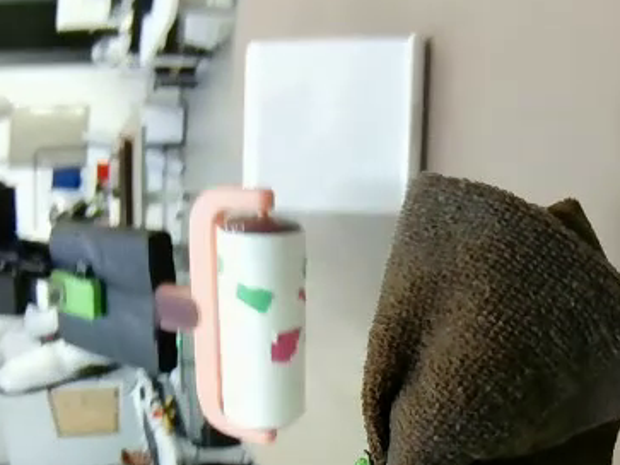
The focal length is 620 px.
How far does the camera sit from the cloth at [509, 334]? No need to be exact.
114 mm.

Is the spot at pixel [532, 267] less than 200 mm away from where the picture was taken? Reply YES or NO.
YES.

depth from camera for the spot at pixel [545, 231]
No need to be exact.
119 mm.

Depth-wise, which is further back, the spot at pixel [562, 139] or the spot at pixel [178, 101]?
The spot at pixel [178, 101].

For the log: distance between the spot at pixel [178, 101] and the cloth at [509, 334]? No need to be exact.
5289 mm.

Estimate how far from the lens the spot at pixel [154, 320] is. No need to be exact.
346 mm.

Which has the larger distance to the camera, the spot at pixel [528, 353] or the spot at pixel [219, 262]?
The spot at pixel [219, 262].

